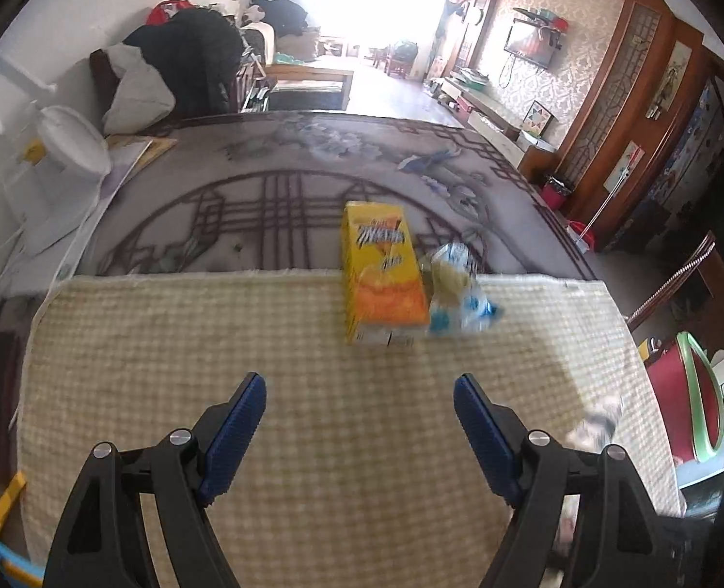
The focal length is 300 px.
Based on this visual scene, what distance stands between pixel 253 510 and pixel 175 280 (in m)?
0.199

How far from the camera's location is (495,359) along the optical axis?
243 millimetres

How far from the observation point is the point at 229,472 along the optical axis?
0.070m

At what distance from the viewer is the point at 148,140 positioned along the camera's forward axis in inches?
14.10

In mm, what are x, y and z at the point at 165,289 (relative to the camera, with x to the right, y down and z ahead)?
(-173, -5, 223)

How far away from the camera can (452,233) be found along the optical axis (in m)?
0.336

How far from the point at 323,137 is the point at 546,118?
9.079 feet

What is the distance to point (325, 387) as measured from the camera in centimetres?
20.4

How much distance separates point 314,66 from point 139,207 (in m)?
1.752

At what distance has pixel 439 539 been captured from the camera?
14.8cm

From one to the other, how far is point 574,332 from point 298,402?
0.997 feet

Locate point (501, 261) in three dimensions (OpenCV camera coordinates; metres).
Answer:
(0.165, -0.039, 0.324)

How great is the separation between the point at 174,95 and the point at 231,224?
0.449m

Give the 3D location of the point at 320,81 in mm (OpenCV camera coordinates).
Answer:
(-264, -1377, 1563)

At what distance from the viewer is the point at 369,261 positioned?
231 millimetres

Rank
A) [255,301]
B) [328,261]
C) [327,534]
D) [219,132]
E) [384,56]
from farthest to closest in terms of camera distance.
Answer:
[384,56], [219,132], [328,261], [255,301], [327,534]

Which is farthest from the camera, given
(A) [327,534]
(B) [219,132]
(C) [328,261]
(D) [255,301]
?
(B) [219,132]

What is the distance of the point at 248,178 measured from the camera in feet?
1.100

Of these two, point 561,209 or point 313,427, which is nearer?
point 313,427

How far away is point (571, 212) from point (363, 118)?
2.284 metres

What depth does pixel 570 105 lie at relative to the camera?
5.710ft

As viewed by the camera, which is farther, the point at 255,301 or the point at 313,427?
the point at 255,301

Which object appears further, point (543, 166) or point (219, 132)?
point (543, 166)
